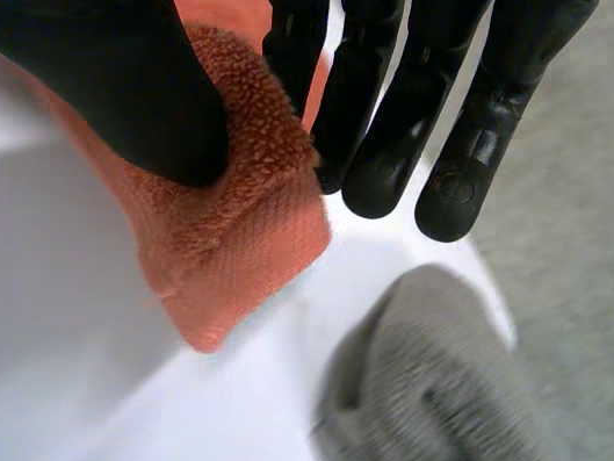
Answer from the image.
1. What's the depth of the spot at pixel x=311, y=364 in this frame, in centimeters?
The depth is 23.4 cm.
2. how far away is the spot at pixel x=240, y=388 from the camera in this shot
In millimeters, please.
I'd estimate 192 mm.
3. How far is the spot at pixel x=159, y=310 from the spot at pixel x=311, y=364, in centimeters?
I'd say 9.0 cm.
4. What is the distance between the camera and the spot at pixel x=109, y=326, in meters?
About 0.159 m from the camera.
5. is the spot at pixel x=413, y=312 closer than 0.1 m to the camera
No
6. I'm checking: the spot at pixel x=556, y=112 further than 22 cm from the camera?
Yes
